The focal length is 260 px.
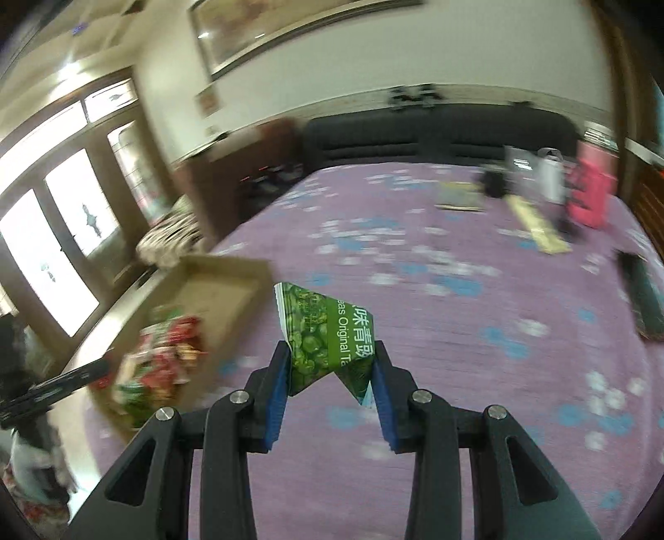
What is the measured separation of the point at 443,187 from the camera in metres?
0.456

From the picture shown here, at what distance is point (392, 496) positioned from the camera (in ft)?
0.436

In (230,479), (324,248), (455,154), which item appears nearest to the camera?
(230,479)

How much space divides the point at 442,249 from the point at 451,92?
4.639 ft

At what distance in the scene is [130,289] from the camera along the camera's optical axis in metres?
2.248

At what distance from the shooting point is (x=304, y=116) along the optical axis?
1.620m

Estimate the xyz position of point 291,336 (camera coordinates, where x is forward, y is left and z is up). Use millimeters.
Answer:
(104, 16, -23)

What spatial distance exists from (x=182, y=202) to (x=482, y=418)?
2.838 metres

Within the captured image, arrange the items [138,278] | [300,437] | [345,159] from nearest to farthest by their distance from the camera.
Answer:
[300,437]
[345,159]
[138,278]

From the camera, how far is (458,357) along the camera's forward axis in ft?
0.682

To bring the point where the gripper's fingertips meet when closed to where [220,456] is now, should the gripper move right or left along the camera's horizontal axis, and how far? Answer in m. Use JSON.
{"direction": "left", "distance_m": 0.029}

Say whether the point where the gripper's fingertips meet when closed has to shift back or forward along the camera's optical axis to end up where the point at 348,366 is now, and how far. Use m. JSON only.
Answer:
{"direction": "back", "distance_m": 0.027}

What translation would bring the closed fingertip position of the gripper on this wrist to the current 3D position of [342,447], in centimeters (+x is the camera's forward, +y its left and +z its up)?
(4.5, -0.8, -9.9)

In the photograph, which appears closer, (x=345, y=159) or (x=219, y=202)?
(x=219, y=202)

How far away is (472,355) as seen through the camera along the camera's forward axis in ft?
0.667

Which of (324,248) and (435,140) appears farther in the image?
(435,140)

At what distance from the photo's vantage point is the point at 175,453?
0.051 meters

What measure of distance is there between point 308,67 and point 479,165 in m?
1.329

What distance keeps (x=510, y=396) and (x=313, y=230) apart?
0.386 meters

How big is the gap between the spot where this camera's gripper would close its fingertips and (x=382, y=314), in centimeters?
15.1

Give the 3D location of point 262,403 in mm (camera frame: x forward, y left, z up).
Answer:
(74, 22, -40)

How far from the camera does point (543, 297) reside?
21.6cm

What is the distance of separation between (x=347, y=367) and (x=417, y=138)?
1.424 m

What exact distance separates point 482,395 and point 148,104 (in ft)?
12.661

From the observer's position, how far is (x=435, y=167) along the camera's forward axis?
54.4cm

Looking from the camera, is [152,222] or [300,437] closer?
[300,437]

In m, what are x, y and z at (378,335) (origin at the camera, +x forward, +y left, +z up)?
(0.252, -0.048, -0.055)
